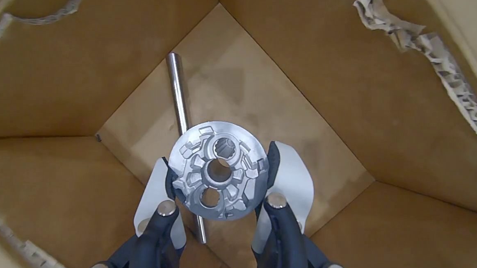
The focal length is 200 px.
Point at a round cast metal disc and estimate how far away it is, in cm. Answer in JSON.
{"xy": [200, 190], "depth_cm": 11.4}
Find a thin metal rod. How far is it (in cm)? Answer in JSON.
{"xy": [177, 89], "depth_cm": 22.5}
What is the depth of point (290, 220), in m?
0.080
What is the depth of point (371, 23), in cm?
9.7
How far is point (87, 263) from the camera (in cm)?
12.9
